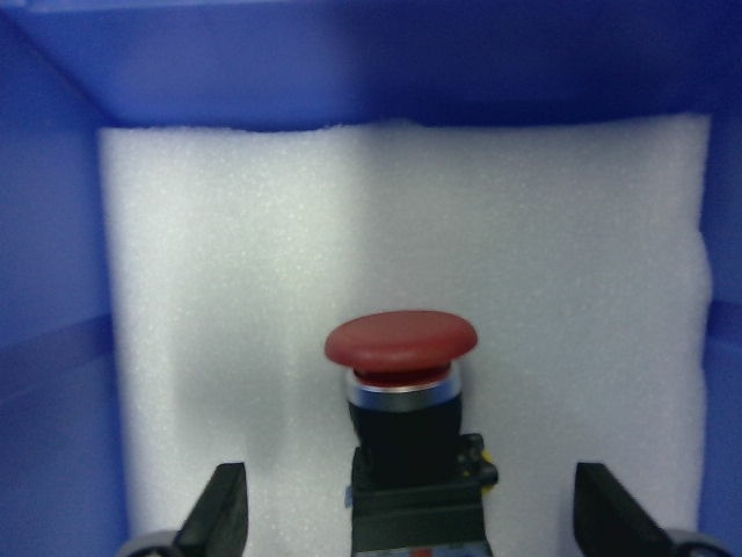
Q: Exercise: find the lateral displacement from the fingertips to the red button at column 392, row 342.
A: Something like 0.008 m to the left.
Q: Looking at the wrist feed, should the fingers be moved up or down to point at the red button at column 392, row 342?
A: Shift up.
